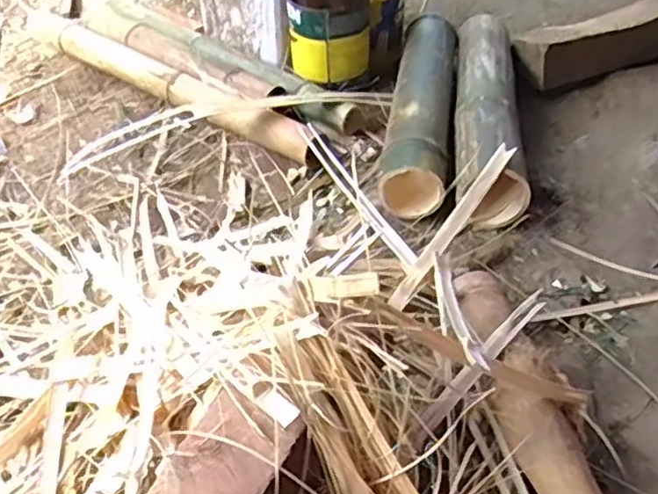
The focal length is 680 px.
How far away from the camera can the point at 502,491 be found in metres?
0.82

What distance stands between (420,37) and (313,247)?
0.71 m

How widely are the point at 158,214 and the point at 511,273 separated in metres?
0.61

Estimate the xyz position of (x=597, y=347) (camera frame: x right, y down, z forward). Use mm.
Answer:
(399, 150, 1005)

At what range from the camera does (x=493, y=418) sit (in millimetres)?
859

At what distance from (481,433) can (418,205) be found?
438mm

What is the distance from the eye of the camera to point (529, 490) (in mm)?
799

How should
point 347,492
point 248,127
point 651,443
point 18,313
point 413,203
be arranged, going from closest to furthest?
1. point 347,492
2. point 651,443
3. point 18,313
4. point 413,203
5. point 248,127

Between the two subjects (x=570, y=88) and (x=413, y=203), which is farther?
(x=570, y=88)

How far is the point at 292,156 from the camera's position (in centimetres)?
134.4

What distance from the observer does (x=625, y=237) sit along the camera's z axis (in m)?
1.21

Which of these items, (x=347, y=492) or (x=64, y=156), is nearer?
(x=347, y=492)

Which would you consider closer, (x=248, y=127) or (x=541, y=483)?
(x=541, y=483)

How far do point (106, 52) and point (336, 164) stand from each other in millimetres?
731

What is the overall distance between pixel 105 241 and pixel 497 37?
0.99 m

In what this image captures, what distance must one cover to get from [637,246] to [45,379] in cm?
97.5

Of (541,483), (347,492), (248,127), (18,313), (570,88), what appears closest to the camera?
(347,492)

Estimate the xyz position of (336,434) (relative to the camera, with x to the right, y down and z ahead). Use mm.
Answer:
(8, 195, 700)

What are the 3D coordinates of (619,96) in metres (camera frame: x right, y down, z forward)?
(0.658, -0.340, 1.558)

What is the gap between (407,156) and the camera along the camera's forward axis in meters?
1.15

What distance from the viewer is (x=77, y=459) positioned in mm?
791

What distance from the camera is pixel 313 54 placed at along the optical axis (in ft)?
4.92

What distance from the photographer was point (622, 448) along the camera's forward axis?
881mm
